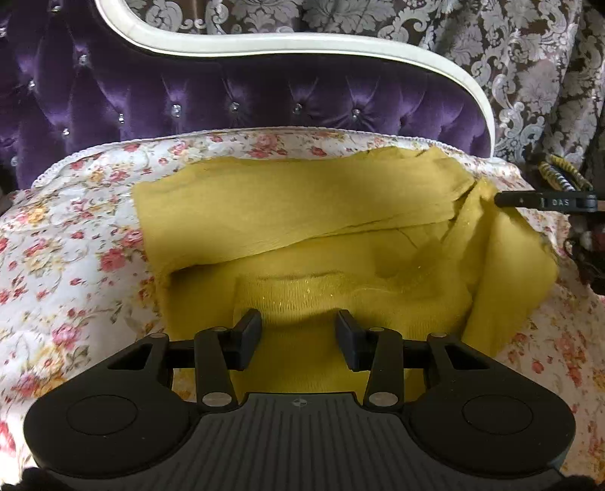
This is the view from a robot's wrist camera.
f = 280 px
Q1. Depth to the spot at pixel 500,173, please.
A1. 480mm

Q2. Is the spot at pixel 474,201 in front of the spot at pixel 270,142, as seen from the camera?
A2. Yep

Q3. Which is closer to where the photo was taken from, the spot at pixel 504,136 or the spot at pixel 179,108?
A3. The spot at pixel 179,108

